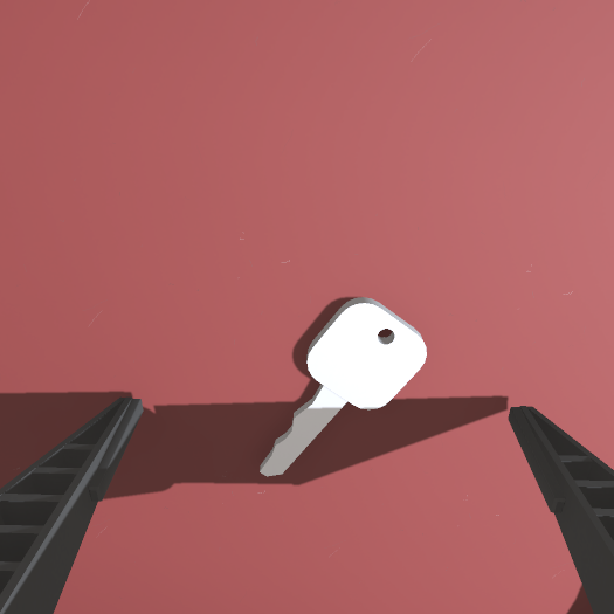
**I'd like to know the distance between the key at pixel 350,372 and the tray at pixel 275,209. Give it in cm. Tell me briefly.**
Somewhere around 4.2 cm.

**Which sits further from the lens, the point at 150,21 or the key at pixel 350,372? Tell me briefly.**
The key at pixel 350,372 is further.

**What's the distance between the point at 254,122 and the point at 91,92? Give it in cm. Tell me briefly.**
Approximately 3.3 cm.

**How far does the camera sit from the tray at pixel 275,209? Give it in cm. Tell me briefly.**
The tray at pixel 275,209 sits about 11.8 cm away.

